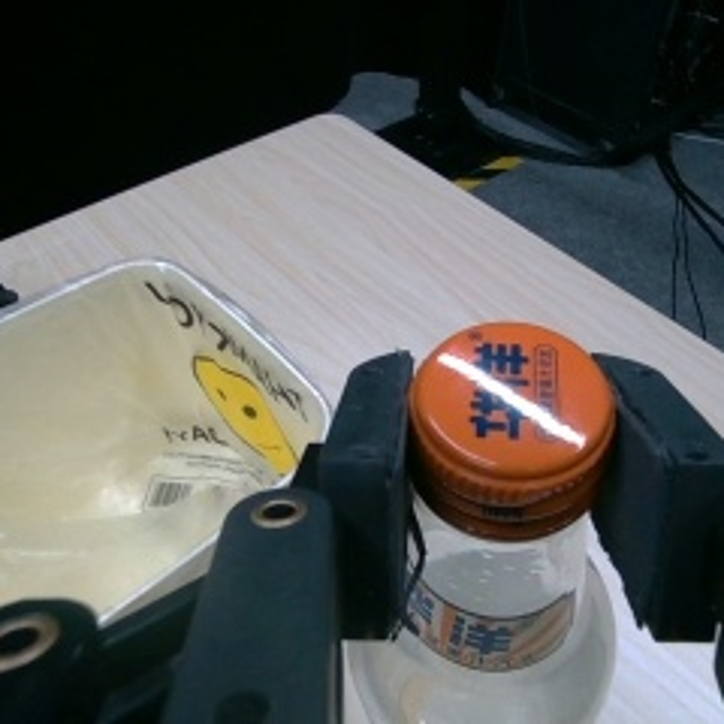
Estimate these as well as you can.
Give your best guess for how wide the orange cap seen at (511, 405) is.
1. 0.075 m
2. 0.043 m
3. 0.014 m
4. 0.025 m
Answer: 4. 0.025 m
